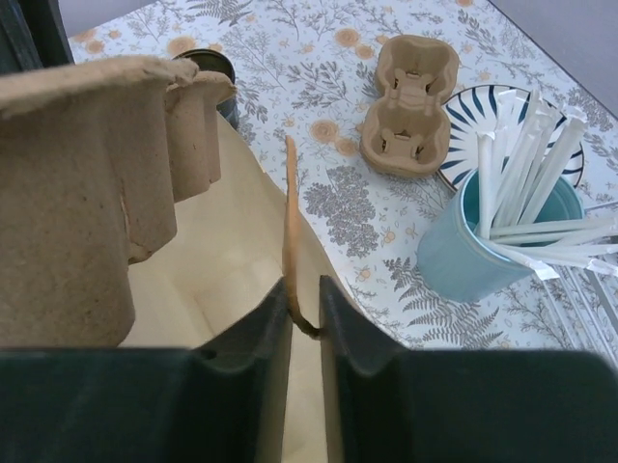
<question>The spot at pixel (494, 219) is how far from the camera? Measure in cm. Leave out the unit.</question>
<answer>38.4</answer>
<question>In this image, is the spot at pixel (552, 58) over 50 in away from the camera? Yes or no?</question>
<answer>no</answer>
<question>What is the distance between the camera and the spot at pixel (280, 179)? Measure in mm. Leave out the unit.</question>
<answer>514</answer>
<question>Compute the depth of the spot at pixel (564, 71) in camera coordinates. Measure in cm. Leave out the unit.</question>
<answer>57.1</answer>
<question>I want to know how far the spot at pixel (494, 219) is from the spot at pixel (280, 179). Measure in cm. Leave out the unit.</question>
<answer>26.9</answer>
